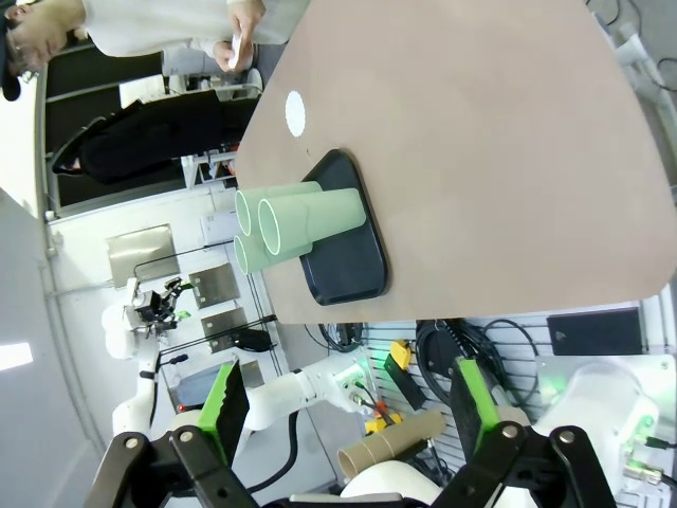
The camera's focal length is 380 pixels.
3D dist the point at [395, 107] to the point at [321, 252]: 38.9 centimetres
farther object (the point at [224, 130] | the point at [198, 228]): The point at [198, 228]
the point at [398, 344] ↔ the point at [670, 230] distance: 70.9 centimetres
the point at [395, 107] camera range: 49.0 centimetres
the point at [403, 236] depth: 55.0 centimetres
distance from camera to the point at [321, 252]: 80.9 centimetres
